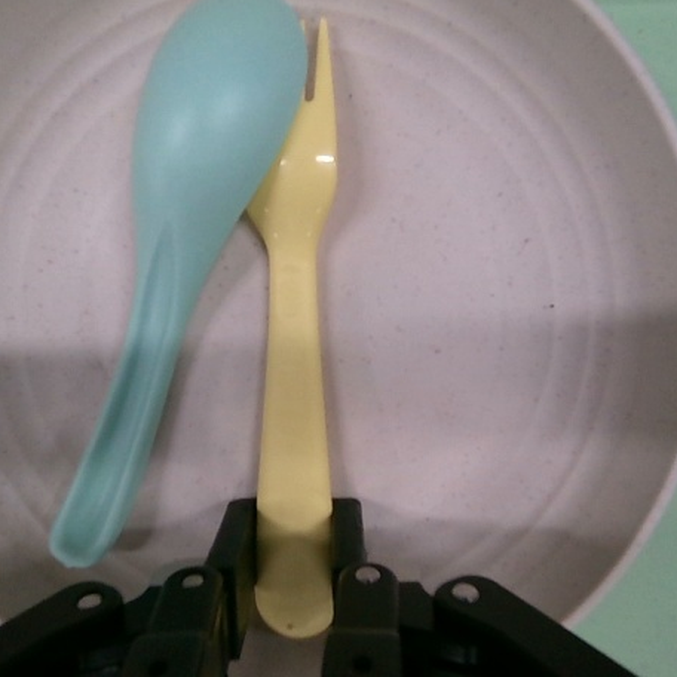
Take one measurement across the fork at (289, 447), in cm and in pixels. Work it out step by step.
Physical size ≈ 12.7 cm
Opposite edges: (288, 636), (292, 128)
Apparent size = sqrt((292 - 288)^2 + (636 - 128)^2) = 508 px
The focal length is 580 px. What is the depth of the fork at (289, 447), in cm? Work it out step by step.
Depth = focal length * physical size / apparent size = 580 * 12.7 / 508 = 14.5 cm
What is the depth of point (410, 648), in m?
0.106
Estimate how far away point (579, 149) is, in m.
0.153
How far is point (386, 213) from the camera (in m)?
0.158
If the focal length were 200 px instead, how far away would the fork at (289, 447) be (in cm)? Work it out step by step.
Depth = focal length * physical size / apparent size = 200 * 12.7 / 508 = 5.0 cm
